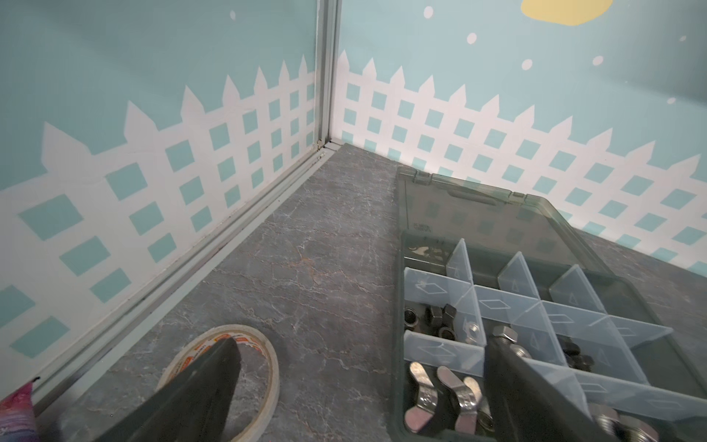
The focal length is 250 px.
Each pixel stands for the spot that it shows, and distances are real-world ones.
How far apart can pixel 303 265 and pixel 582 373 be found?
0.290m

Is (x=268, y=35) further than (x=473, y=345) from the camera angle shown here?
Yes

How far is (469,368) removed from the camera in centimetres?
23.9

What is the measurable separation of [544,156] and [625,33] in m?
0.180

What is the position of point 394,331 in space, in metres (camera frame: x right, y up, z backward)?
(0.040, -0.120, -0.268)

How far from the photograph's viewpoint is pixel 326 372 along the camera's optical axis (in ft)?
0.772

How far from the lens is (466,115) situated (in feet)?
1.548

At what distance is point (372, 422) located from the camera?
0.214 metres

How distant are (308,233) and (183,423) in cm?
28.3

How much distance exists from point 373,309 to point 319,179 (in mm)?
244

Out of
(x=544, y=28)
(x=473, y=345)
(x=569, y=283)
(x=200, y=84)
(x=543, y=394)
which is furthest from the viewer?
(x=544, y=28)

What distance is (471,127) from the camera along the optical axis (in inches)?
18.83

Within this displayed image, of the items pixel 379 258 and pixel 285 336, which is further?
pixel 379 258

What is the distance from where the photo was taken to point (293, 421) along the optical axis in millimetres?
206

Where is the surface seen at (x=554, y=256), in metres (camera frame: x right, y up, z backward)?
(0.311, -0.064, -0.390)

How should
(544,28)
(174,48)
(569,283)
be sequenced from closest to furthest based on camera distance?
(174,48) → (569,283) → (544,28)

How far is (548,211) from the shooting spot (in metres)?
0.462

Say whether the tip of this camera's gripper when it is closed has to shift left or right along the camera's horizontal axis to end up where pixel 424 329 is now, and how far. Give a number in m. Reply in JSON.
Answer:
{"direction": "right", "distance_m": 0.075}

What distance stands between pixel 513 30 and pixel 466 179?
24.8 cm

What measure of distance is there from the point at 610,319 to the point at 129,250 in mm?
529

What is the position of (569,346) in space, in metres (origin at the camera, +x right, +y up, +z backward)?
(0.239, -0.141, -0.278)

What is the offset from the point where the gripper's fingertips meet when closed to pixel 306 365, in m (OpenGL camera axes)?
(-0.049, -0.085, -0.143)

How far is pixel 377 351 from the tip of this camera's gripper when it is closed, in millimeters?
183

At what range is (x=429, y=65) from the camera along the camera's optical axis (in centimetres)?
45.4

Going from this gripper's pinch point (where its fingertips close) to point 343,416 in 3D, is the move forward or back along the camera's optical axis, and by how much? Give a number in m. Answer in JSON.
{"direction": "forward", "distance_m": 0.120}

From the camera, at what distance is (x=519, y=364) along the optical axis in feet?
0.243
